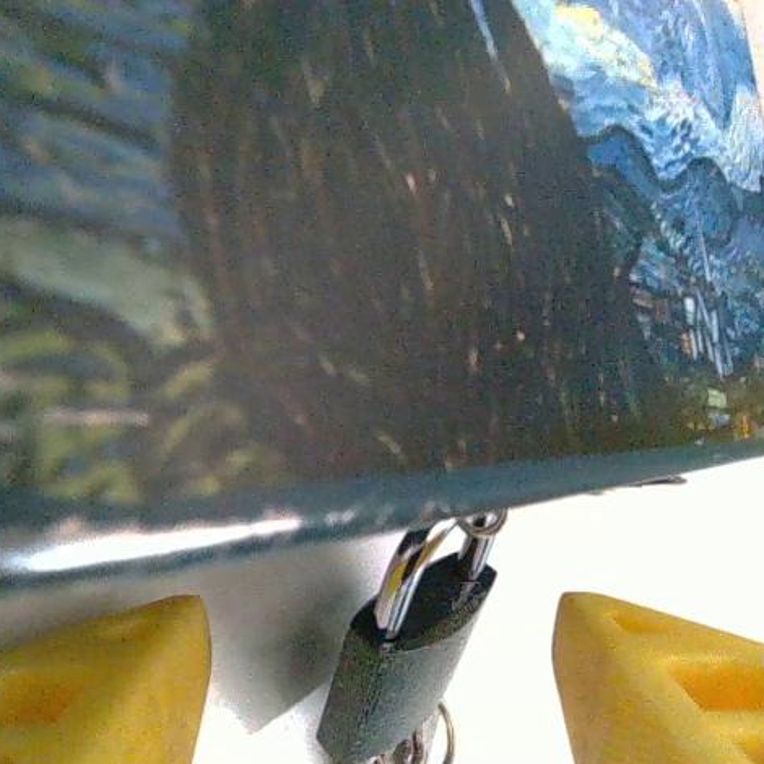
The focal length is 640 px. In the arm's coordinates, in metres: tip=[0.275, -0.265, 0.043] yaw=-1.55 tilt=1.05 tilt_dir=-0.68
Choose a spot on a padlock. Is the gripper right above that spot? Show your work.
Padlock: at (410, 659)
Going straight down, the gripper lands at: (256, 619)
Error right in the image: about 0.011 m
Error up in the image: about -0.005 m
Image right, in the arm's axes = (cos(yaw), sin(yaw)) = (cos(-1.55), sin(-1.55)) = (0.021, -1.000)
Image up, in the arm's axes = (-sin(yaw), cos(yaw)) = (1.000, 0.021)
Move = error right * image right + error up * image up = 0.011 * (0.021, -1.000) + (-0.005) * (1.000, 0.021) = (-0.005, -0.011) m
Goal = tip + move = (0.275, -0.265) + (-0.005, -0.011) = (0.270, -0.276) m
Distance to move = sqrt((-0.005)^2 + (-0.011)^2) = 0.012 m
Lined up (within 0.02 m)? 0.012 < 0.02, so yes
